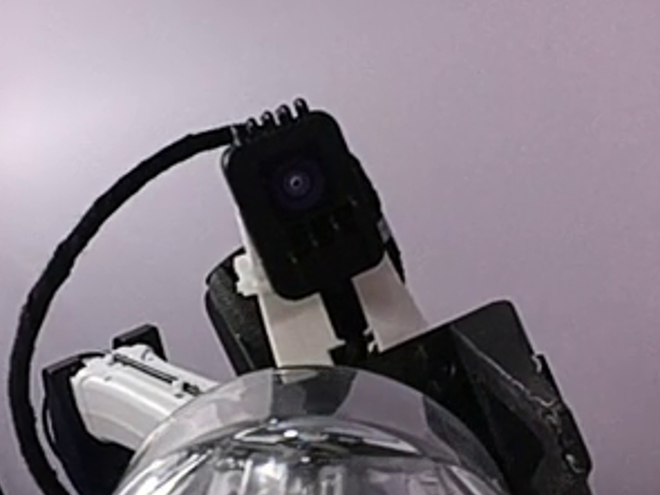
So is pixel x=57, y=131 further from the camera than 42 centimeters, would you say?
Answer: yes
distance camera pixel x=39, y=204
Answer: Measured from the camera, pixel x=39, y=204 is 80.9 centimeters away.
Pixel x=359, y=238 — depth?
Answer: Pixel x=359, y=238 lies at roughly 23.5 centimeters from the camera.
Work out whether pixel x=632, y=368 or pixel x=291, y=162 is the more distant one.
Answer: Ranking pixel x=632, y=368 and pixel x=291, y=162 by depth, the farther comes out as pixel x=632, y=368.
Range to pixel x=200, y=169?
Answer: The z-distance from the camera to pixel x=200, y=169 is 81.2 centimeters.
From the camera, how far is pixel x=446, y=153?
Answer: Pixel x=446, y=153 has a depth from the camera of 81.4 centimeters.
